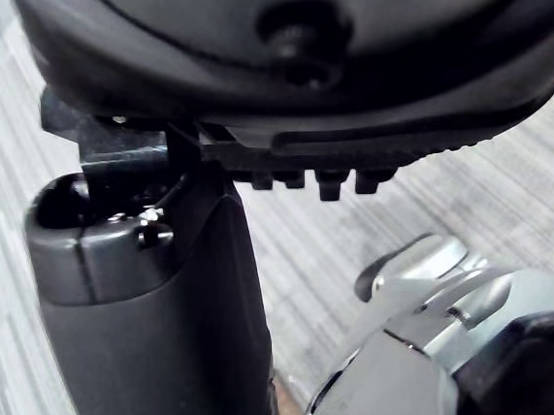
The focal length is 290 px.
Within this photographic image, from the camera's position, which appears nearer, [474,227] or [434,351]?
[434,351]

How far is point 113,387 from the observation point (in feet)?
0.17

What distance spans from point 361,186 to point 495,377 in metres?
0.09

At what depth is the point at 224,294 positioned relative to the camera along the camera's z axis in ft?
0.21

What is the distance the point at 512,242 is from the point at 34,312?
120.3 cm

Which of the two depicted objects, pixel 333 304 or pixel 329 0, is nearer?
pixel 329 0

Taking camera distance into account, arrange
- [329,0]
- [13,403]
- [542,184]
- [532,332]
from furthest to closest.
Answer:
[13,403]
[542,184]
[532,332]
[329,0]

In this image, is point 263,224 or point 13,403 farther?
point 13,403

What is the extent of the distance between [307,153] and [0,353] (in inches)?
52.16

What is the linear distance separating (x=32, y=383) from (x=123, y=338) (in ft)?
3.92

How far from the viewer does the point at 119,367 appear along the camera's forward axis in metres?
0.05

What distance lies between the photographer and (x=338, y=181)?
99 millimetres

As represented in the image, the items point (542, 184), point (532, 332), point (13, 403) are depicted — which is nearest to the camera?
point (532, 332)

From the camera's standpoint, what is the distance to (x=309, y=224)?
0.60 meters

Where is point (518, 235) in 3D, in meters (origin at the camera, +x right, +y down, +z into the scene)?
(0.393, 0.045, 0.473)

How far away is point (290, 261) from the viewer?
0.61 meters

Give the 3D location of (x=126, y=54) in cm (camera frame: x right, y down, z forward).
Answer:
(-2.3, -2.4, 4.6)

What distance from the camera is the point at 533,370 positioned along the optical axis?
0.11m

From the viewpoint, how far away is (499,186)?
1.598 feet

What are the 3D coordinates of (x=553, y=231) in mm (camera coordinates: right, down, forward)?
(440, 38, 460)

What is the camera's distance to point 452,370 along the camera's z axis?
0.395 feet

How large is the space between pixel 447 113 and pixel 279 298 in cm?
59.6

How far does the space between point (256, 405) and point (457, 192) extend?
54.3cm
